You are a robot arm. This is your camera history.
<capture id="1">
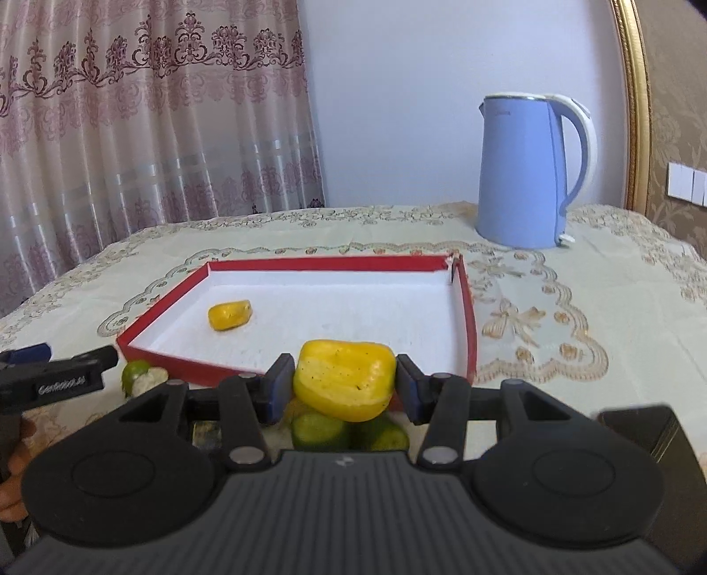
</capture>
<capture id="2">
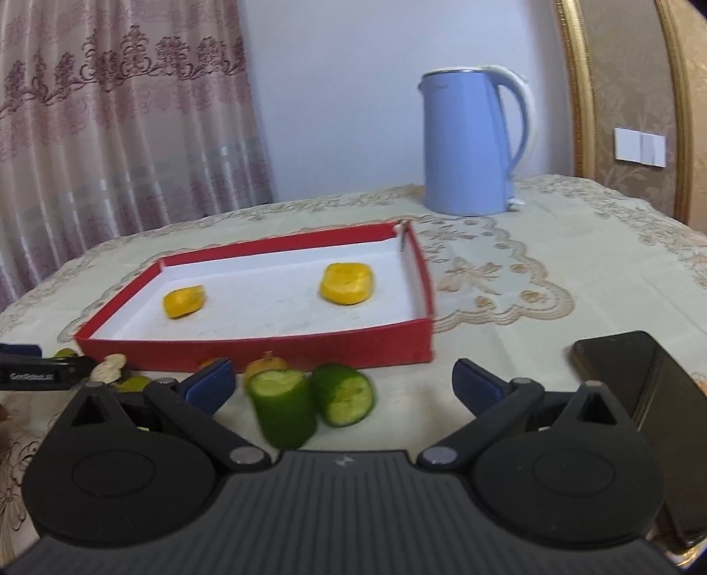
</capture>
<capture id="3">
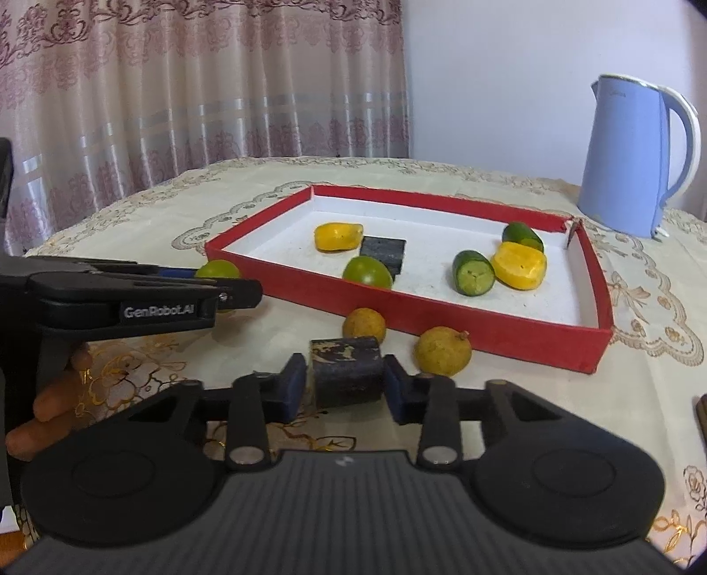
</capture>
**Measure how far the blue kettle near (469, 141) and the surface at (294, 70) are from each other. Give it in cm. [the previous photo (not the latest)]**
106.1cm

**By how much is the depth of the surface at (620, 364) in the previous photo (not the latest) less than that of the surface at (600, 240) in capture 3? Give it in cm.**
17.1cm

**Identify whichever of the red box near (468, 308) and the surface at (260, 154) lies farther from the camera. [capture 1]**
The surface at (260, 154)

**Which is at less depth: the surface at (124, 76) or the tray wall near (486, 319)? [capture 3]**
The tray wall near (486, 319)

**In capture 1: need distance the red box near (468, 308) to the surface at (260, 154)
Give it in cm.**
123.6cm

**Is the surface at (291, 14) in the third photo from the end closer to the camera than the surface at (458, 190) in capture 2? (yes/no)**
No

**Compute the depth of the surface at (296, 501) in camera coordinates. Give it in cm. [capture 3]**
4.5cm

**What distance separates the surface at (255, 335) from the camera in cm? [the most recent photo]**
21.7cm

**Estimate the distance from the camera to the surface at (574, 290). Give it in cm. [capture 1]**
31.6cm

